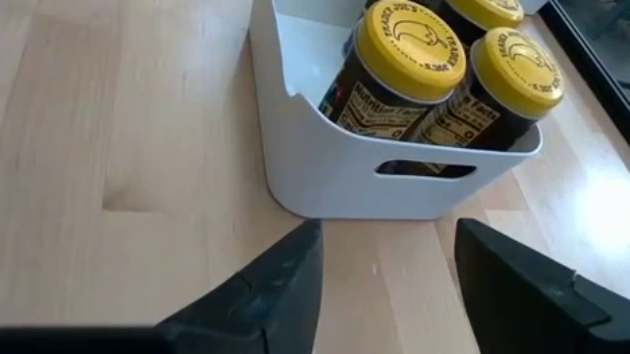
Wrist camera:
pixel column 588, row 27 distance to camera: 304.1 centimetres
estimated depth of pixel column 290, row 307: 7.3 centimetres
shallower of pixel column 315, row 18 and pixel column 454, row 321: pixel column 454, row 321
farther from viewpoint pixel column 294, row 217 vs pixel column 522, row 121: pixel column 294, row 217
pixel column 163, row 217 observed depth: 21.8 centimetres
